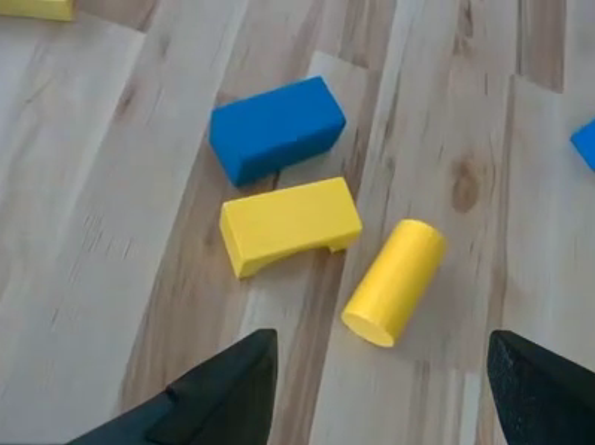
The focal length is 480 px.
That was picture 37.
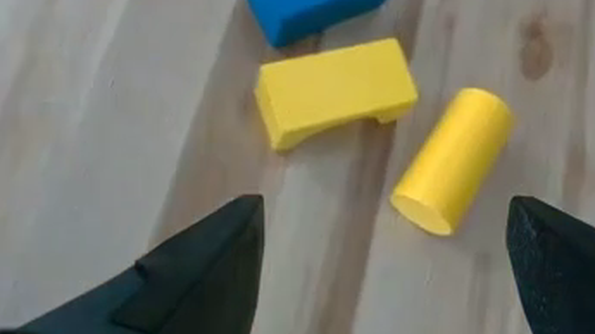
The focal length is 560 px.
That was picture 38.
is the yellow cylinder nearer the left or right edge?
Right.

